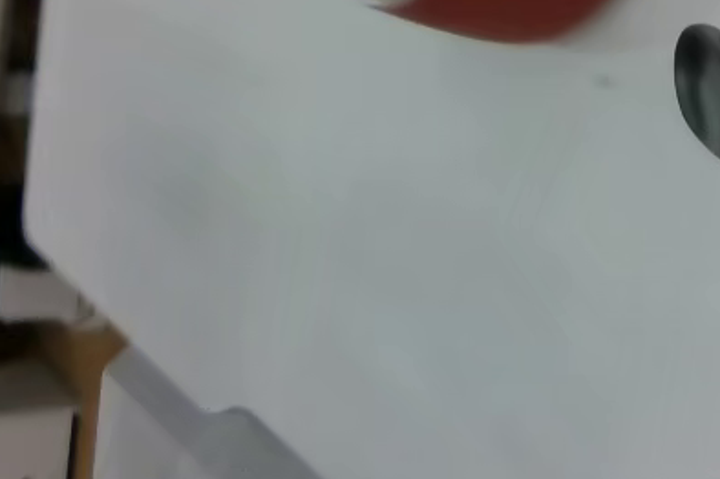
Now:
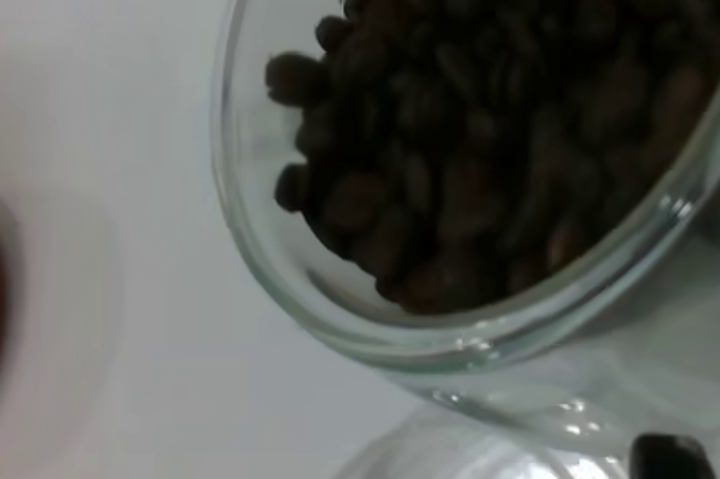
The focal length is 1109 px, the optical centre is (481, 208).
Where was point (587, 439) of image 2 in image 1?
out of view
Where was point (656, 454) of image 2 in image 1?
on the gripper
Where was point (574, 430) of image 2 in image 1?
out of view
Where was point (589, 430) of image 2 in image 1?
out of view
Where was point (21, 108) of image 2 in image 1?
out of view
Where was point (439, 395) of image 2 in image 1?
out of view
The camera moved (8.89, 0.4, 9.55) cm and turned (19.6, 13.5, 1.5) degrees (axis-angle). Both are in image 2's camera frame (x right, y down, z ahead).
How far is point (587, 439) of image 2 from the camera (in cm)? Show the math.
In image 1: out of view, so can't triangulate
Depth by eye ≈ 20.2 cm
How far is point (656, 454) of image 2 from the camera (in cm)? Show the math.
In image 1: it moves with the camera, so can't triangulate
Depth by eye ≈ 11.7 cm
